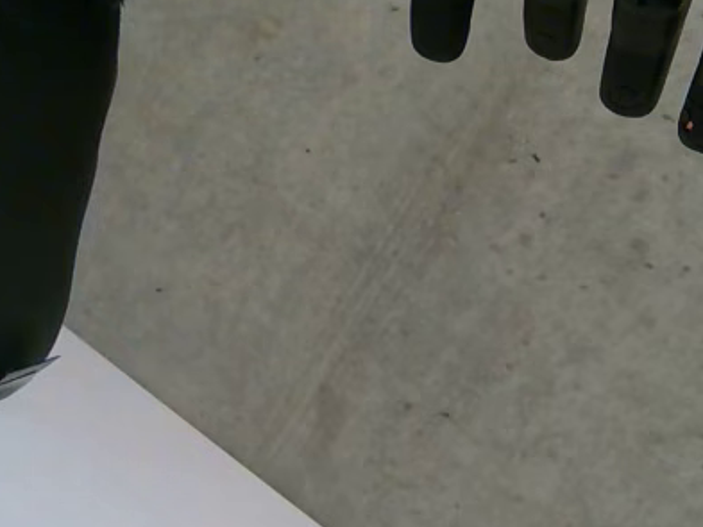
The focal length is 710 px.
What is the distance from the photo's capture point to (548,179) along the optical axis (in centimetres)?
66.9

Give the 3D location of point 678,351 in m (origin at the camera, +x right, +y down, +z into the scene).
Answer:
(0.296, 0.079, 0.611)

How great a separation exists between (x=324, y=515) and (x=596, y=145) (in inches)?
17.92

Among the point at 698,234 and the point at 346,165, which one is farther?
the point at 346,165

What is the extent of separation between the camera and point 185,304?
2.606 ft

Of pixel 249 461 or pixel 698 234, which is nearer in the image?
pixel 698 234

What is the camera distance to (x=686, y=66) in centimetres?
63.4

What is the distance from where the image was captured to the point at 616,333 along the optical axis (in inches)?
24.89

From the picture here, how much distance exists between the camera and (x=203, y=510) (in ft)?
2.013

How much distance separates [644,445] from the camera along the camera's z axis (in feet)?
2.009

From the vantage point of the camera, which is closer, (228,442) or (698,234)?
(698,234)

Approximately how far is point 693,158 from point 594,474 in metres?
0.305

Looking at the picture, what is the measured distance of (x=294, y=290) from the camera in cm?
75.1

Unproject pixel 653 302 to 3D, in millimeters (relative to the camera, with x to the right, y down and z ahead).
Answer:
(277, 36, 623)

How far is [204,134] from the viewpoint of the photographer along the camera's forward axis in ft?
2.649

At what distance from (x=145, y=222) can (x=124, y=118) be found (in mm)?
126

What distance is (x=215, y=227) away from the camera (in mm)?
791

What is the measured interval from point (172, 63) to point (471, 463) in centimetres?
55.1

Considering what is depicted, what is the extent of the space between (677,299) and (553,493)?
214mm

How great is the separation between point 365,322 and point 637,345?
0.266m

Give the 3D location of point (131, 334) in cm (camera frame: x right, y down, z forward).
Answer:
(-24.6, 8.2, 81.5)
